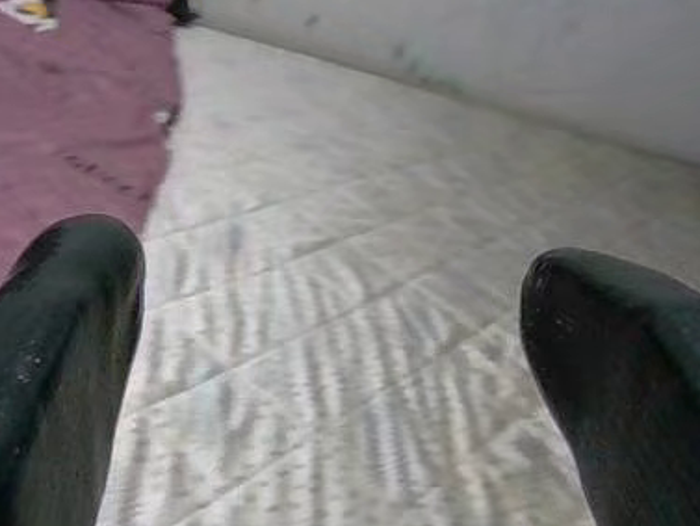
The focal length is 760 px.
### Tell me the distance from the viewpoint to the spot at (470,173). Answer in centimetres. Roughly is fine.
122 cm

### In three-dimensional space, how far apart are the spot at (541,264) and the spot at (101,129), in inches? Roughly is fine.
33 in

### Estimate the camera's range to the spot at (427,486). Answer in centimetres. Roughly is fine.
63 cm

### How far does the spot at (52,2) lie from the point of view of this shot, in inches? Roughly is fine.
43 in

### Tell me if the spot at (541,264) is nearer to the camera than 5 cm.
Nope

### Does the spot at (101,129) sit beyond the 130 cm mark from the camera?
Nope

